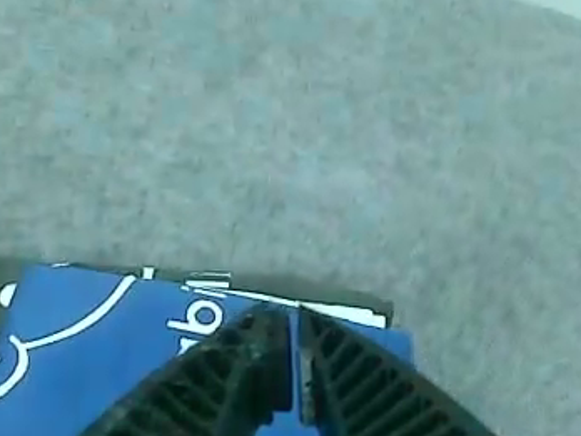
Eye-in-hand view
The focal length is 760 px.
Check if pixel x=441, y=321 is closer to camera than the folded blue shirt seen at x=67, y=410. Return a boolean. false
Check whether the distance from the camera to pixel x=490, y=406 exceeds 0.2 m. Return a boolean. true
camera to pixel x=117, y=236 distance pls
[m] 0.349 m
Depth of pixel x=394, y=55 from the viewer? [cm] 43.5 cm
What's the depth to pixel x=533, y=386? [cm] 39.5 cm
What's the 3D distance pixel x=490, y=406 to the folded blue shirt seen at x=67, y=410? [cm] 21.5 cm
